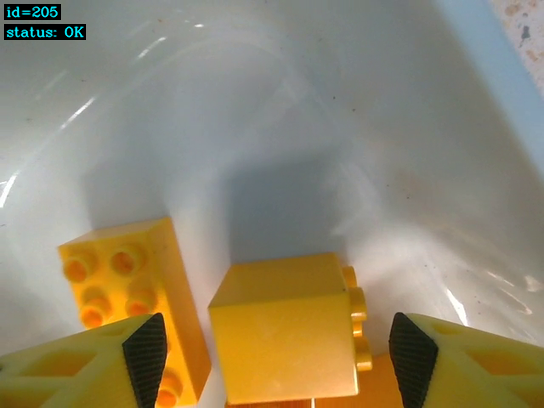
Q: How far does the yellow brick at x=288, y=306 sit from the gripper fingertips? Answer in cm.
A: 1.0
